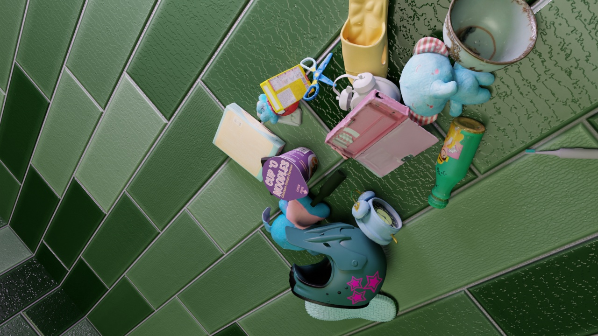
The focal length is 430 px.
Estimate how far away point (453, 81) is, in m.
0.800
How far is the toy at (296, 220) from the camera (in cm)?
121.7
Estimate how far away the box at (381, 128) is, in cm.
96.7
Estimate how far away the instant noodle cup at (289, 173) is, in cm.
111.9
